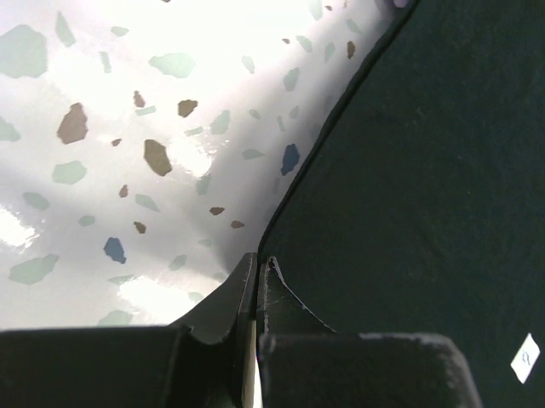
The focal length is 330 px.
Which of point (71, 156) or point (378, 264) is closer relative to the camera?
point (71, 156)

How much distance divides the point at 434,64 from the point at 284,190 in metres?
0.160

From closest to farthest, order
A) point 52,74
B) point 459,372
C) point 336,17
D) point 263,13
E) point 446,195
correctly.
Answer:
point 459,372 → point 52,74 → point 263,13 → point 336,17 → point 446,195

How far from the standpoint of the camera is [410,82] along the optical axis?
252 mm

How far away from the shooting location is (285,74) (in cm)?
21.3

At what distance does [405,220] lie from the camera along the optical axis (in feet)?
0.884

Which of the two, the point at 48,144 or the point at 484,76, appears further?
the point at 484,76

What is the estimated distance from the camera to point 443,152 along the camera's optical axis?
0.275 m

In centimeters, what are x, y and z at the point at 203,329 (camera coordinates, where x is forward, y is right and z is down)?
(7.1, -1.6, 2.6)

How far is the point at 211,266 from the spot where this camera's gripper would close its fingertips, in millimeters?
68

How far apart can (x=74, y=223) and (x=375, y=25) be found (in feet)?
0.780

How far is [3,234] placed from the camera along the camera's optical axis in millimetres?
157

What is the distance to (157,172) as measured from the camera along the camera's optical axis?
0.186 m

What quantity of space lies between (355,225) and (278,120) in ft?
0.320

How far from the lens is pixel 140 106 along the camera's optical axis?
0.177 m

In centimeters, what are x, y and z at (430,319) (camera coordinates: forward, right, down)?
(30.2, 14.0, 10.3)

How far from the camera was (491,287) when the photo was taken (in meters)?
0.337

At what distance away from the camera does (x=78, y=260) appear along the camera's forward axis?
173 mm

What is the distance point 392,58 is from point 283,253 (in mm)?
164

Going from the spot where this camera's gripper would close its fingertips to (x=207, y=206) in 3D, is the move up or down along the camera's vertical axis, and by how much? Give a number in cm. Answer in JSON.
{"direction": "up", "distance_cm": 2.4}

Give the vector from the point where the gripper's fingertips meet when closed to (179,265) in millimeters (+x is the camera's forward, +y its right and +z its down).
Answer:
(49, -51, 11)

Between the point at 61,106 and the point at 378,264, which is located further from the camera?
the point at 378,264

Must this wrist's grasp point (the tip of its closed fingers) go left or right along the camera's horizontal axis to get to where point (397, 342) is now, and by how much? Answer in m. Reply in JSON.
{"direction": "right", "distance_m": 0.020}

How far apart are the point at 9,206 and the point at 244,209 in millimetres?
120

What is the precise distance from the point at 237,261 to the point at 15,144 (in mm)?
131

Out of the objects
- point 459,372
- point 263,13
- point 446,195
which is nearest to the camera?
point 459,372

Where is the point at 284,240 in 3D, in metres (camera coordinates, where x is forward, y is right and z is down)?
(0.223, 0.005, 0.022)
